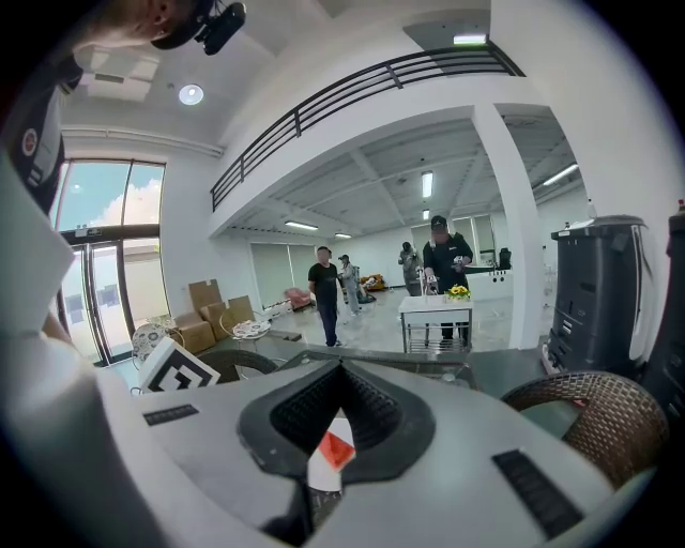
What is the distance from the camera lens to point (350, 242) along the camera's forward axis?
585.4 cm

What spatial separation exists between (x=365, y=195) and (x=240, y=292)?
12.066 feet

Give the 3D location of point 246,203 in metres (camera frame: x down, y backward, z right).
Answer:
(-1.154, -2.093, -1.463)

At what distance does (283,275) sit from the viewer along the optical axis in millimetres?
4870

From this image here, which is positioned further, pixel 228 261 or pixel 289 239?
pixel 289 239

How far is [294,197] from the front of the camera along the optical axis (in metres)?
2.741

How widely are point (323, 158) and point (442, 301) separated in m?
1.888

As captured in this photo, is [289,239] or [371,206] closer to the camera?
[371,206]

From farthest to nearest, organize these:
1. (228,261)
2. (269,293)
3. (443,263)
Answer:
(269,293)
(228,261)
(443,263)

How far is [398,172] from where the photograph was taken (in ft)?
6.950

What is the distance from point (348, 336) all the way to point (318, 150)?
264.6cm

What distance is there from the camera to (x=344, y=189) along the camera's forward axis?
2761mm

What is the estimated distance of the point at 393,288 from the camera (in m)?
5.644

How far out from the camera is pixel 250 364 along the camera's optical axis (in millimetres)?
651

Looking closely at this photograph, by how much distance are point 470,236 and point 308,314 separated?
5.777 metres

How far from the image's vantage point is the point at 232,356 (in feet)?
2.087

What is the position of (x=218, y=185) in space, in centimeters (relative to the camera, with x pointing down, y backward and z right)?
(-211.3, -276.9, -278.4)

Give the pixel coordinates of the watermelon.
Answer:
(339,451)
